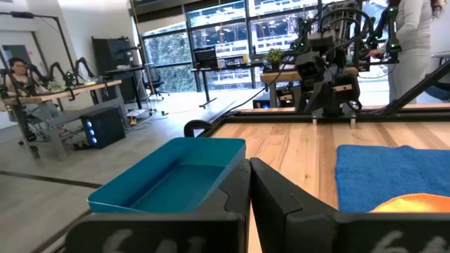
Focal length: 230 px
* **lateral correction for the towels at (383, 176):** right
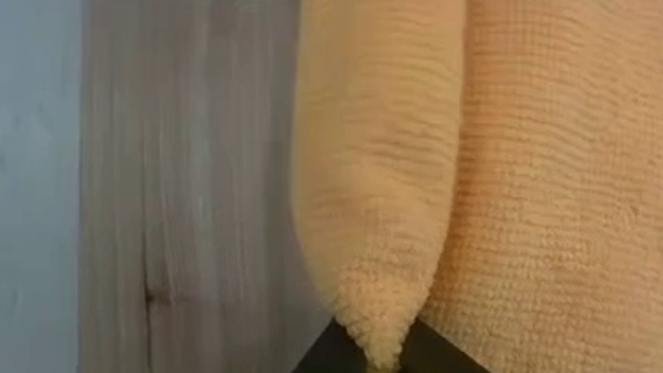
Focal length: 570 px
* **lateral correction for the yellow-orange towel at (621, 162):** right
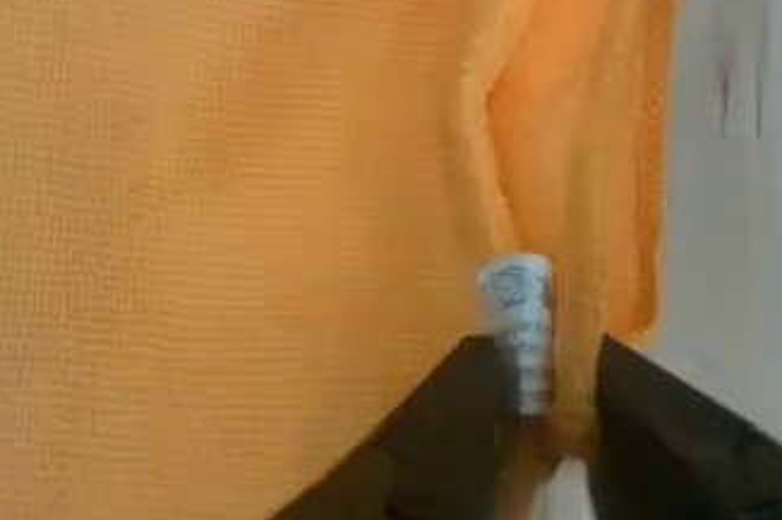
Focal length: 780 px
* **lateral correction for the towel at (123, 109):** left
